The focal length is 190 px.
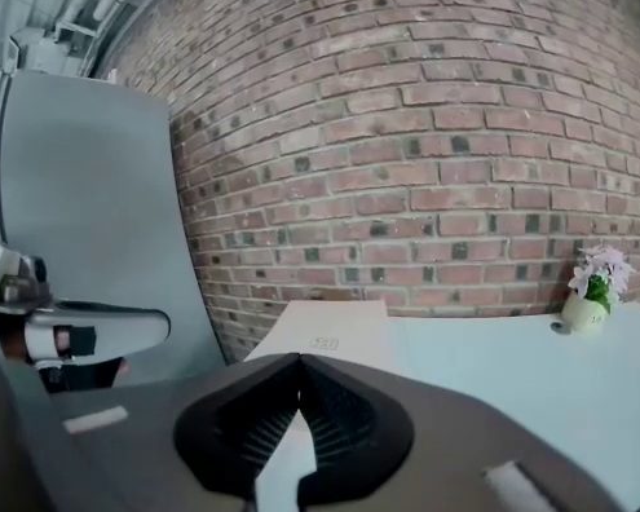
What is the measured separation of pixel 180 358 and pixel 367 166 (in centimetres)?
77.5

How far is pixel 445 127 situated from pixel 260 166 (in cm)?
44.9

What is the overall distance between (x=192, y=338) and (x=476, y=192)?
0.90m

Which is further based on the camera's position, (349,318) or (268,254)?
(268,254)

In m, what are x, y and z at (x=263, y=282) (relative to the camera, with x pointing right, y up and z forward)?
(-0.177, -0.083, 0.586)

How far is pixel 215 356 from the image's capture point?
0.64 meters

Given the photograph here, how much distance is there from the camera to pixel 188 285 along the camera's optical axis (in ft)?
1.82

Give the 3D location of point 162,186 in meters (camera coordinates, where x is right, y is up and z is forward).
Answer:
(-0.468, 0.213, 0.459)

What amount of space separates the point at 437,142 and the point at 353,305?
0.40 meters

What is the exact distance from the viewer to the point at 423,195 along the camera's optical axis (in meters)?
0.39

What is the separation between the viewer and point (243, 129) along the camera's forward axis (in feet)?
1.52

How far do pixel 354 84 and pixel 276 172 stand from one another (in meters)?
0.28

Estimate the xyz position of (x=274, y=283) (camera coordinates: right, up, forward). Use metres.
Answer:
(-0.136, -0.084, 0.573)

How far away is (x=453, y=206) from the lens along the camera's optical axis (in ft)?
1.24

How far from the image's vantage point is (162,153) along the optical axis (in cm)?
44.6

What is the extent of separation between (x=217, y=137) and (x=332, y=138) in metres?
0.36

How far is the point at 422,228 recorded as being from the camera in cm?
41.2

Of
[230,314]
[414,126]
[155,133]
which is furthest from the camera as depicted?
[230,314]

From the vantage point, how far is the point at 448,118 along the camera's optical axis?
0.33m

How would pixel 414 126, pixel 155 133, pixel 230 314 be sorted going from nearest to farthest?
pixel 414 126 < pixel 155 133 < pixel 230 314

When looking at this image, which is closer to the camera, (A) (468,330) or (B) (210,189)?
(A) (468,330)

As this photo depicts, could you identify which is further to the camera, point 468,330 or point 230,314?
point 230,314

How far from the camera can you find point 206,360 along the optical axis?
59.6 centimetres
